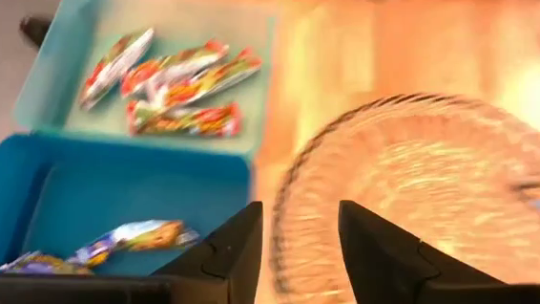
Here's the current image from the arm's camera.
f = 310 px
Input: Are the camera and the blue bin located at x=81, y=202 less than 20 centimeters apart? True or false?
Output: false
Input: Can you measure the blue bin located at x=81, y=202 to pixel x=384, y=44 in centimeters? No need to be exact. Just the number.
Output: 43
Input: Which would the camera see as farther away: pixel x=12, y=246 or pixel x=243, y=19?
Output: pixel x=243, y=19
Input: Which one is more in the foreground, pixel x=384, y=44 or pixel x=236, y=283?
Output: pixel x=236, y=283
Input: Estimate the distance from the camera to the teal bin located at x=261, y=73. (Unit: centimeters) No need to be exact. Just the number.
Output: 39
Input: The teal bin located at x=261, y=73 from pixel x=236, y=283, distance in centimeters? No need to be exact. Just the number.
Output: 35
